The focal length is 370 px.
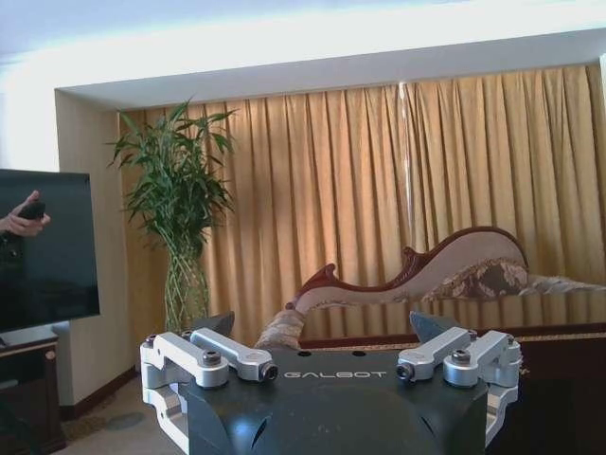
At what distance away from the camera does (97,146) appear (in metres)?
3.002

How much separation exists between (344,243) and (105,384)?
221.3 centimetres

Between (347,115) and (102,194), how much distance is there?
2.156 meters

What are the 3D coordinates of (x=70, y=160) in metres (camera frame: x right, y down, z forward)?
(-1.705, -0.522, 2.690)

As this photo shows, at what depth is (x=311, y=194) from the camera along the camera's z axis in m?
3.248

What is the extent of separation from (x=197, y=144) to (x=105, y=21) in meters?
0.900

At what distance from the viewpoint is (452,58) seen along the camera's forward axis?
103.72 inches

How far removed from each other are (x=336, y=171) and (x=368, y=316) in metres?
2.104

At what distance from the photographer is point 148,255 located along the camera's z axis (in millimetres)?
3300

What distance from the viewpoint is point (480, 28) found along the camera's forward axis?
93.53 inches

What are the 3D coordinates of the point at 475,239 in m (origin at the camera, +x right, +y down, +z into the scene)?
(1.198, 0.048, 2.599)

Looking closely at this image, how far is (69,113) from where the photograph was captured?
271.3cm

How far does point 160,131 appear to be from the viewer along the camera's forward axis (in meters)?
2.689

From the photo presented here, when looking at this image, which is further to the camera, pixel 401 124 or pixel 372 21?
pixel 401 124

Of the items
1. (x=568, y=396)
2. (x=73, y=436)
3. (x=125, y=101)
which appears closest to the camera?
(x=568, y=396)

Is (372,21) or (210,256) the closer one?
(372,21)

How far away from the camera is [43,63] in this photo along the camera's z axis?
8.401 ft

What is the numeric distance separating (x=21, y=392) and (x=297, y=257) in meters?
2.046

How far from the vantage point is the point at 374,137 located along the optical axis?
10.531 feet

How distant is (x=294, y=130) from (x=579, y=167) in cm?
245.0

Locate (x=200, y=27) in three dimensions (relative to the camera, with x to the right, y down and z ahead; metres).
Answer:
(-0.677, -1.325, 2.398)

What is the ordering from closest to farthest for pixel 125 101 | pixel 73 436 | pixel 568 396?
pixel 568 396 → pixel 73 436 → pixel 125 101

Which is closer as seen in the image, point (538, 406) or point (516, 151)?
point (538, 406)
